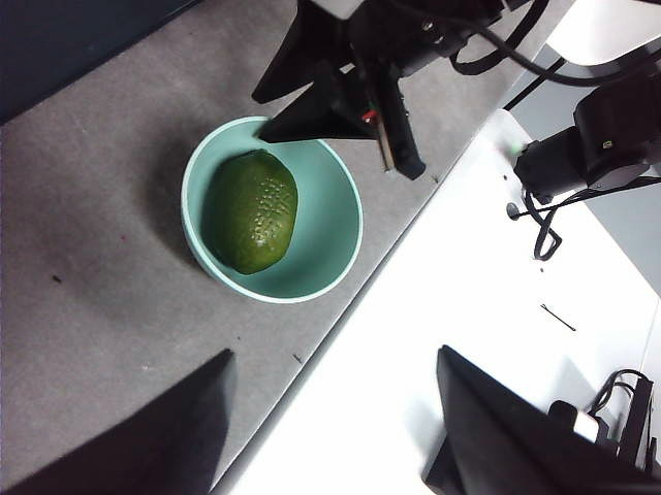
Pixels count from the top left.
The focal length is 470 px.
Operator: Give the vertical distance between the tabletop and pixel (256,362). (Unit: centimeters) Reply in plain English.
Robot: Pixel (256,362) is 0.0 cm above the tabletop.
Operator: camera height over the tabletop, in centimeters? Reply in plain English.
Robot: The lens's height over the tabletop is 30.9 cm.
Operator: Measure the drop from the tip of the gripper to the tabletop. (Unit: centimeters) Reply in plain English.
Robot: The fingertips are 20.0 cm off the tabletop.
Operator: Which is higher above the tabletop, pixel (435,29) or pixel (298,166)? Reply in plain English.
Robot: The one that's higher is pixel (435,29).
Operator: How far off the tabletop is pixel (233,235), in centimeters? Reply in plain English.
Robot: Pixel (233,235) is 4.4 cm above the tabletop.
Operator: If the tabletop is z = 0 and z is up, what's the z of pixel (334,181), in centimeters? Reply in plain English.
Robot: Pixel (334,181) is 4.0 cm above the tabletop.
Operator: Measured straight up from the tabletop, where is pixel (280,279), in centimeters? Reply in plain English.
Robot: Measured up from the tabletop, pixel (280,279) is at 2.2 cm.
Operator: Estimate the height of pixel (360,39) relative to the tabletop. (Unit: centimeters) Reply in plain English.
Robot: Measured up from the tabletop, pixel (360,39) is at 12.1 cm.
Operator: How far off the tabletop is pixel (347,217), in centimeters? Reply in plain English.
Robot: Relative to the tabletop, the height of pixel (347,217) is 4.4 cm.
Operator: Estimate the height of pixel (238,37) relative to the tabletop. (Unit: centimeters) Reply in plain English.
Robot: Pixel (238,37) is 0.0 cm above the tabletop.
